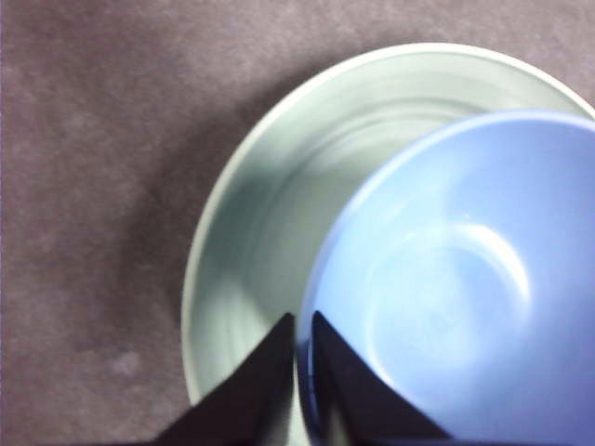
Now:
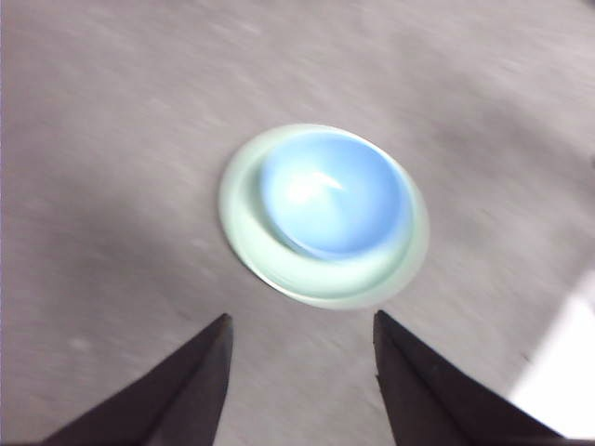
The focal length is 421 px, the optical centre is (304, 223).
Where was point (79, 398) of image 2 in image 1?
out of view
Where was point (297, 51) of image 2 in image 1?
out of view
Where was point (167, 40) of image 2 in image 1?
out of view
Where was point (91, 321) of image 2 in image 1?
out of view
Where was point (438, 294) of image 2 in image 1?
out of view
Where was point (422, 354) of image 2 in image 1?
on the gripper
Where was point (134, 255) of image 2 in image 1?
out of view
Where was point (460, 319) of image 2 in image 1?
out of view
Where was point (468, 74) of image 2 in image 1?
out of view
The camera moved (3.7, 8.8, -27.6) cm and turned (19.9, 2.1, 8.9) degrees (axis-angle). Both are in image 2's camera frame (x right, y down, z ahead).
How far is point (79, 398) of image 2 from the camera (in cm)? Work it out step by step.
In image 1: out of view, so can't triangulate
Depth by eye ≈ 32.6 cm
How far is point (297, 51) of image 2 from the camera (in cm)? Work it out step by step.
In image 1: out of view, so can't triangulate
Depth by eye ≈ 54.5 cm
